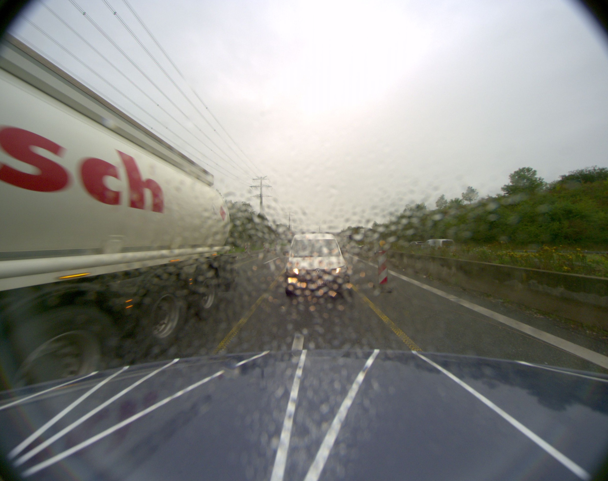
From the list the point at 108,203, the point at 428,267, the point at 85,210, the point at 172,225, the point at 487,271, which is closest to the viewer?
the point at 85,210

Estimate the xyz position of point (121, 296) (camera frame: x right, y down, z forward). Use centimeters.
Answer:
(-212, 62, 246)

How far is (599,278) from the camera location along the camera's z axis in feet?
12.3

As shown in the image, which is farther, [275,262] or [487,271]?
[275,262]

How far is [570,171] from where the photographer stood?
186 ft

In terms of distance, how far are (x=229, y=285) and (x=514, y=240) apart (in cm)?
5469

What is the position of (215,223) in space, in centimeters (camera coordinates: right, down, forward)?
(-210, -44, 503)

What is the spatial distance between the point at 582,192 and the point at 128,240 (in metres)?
73.0

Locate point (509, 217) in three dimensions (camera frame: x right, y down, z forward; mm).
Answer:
(39721, -4927, 41550)

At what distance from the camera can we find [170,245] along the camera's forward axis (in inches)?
137

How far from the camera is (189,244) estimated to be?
159 inches

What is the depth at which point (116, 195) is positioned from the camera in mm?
2415

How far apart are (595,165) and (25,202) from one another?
9145cm

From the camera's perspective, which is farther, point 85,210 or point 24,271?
point 85,210

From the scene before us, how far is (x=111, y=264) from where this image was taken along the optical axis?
2464 millimetres

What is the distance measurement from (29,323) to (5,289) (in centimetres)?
30

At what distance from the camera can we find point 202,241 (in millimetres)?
4504

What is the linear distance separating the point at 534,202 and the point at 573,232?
527 inches

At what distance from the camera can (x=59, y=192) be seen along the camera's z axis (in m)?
1.85

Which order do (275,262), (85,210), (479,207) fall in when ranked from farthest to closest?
(479,207), (275,262), (85,210)

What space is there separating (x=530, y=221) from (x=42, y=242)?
2342 inches

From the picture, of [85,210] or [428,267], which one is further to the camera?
[428,267]

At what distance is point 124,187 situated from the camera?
8.55 ft
